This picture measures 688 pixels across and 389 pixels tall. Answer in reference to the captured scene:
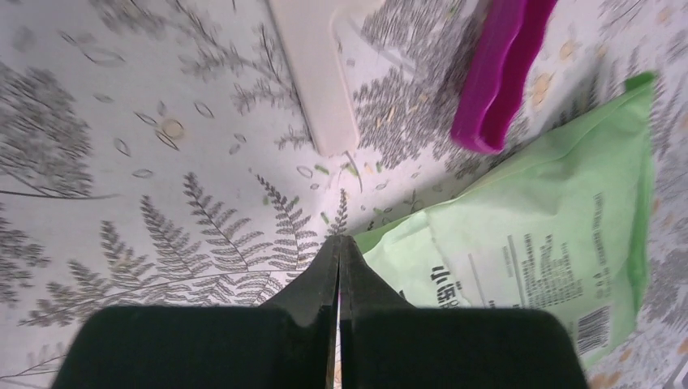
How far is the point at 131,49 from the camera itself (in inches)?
4.79

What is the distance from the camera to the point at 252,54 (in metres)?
0.138

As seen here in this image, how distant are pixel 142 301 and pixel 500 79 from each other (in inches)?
7.62

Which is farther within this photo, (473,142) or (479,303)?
(479,303)

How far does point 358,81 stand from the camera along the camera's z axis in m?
0.159

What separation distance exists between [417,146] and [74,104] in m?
0.149

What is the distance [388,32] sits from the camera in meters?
0.157

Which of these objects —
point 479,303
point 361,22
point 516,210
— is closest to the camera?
point 361,22

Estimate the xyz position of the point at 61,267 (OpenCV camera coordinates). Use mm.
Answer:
(-114, 28, 138)

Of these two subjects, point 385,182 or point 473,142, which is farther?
point 385,182

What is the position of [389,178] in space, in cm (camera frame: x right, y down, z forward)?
(2.3, -1.1, 18.6)

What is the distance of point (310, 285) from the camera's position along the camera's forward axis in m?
0.089

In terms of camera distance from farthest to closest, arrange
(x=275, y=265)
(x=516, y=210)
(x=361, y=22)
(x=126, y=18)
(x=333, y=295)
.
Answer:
(x=516, y=210), (x=275, y=265), (x=361, y=22), (x=126, y=18), (x=333, y=295)

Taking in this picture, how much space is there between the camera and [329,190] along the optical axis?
6.86 inches

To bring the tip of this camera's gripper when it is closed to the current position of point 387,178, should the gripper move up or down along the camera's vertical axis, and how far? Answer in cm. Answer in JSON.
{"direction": "up", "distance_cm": 2.9}

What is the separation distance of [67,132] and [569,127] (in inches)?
9.97

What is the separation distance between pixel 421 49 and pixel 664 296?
1.499 ft

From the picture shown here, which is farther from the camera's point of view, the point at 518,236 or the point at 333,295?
the point at 518,236

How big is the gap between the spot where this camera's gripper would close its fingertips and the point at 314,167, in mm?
40

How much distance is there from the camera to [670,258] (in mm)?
375

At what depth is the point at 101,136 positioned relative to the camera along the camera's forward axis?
0.127 m

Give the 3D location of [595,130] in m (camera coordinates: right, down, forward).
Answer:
(0.147, -0.040, 0.204)

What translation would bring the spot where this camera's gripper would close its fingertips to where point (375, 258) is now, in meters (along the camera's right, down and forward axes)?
(0.018, 0.014, 0.041)

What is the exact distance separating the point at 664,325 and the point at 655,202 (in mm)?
241

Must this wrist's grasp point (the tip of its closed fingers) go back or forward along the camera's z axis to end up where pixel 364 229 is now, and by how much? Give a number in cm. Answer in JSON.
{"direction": "forward", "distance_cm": 4.3}

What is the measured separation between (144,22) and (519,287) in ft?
0.807

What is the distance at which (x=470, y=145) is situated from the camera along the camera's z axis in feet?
0.545
